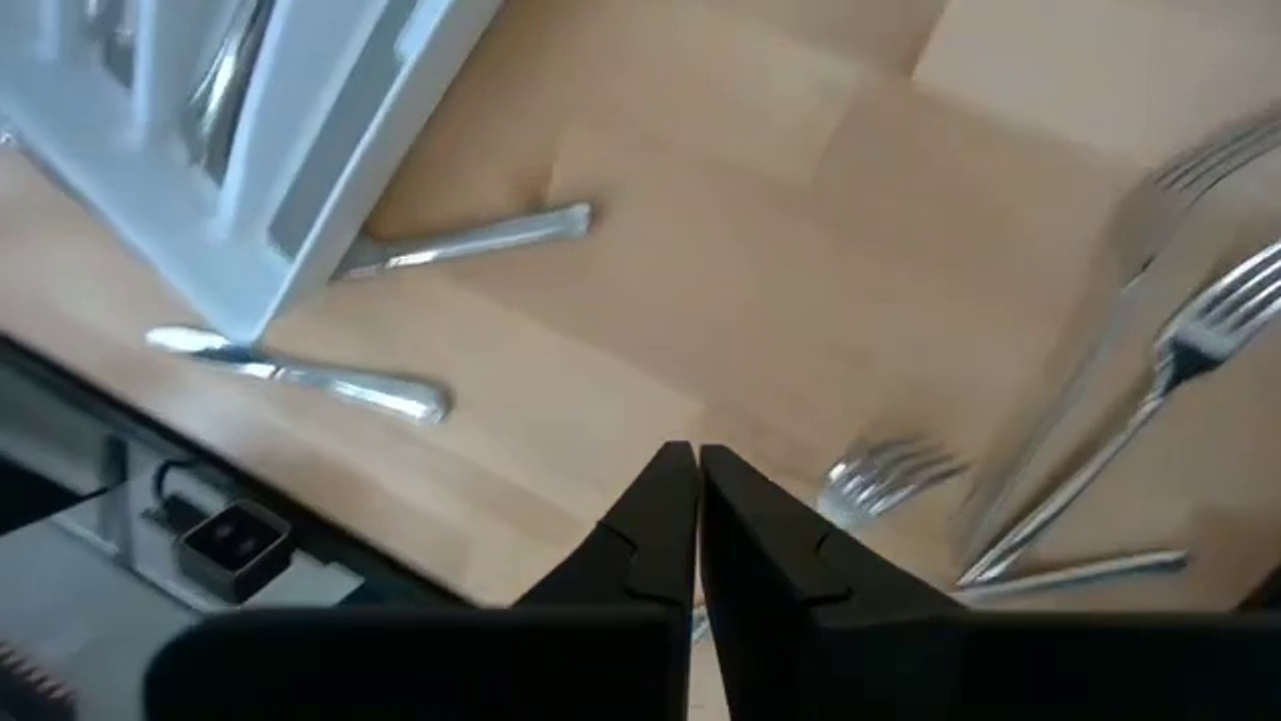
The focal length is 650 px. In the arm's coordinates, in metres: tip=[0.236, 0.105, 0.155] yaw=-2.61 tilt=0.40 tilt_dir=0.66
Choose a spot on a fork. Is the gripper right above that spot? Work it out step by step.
Fork: pixel (1225, 317)
Where the gripper would land: (832, 255)
Offset right in the image ~ 0.127 m
Offset up in the image ~ -0.011 m
Image right, in the arm's axes = (cos(yaw), sin(yaw)) = (cos(-2.61), sin(-2.61)) = (-0.862, -0.507)
Image up, in the arm's axes = (-sin(yaw), cos(yaw)) = (0.507, -0.862)
Move = offset right * image right + offset up * image up = 0.127 * (-0.862, -0.507) + (-0.011) * (0.507, -0.862) = (-0.115, -0.055) m
Target = tip + move = (0.236, 0.105) + (-0.115, -0.055) = (0.121, 0.050) m
Length of the move = sqrt((-0.115)**2 + (-0.055)**2) = 0.127 m
Lined up (within 0.02 m)? 0.127 >= 0.02, so no
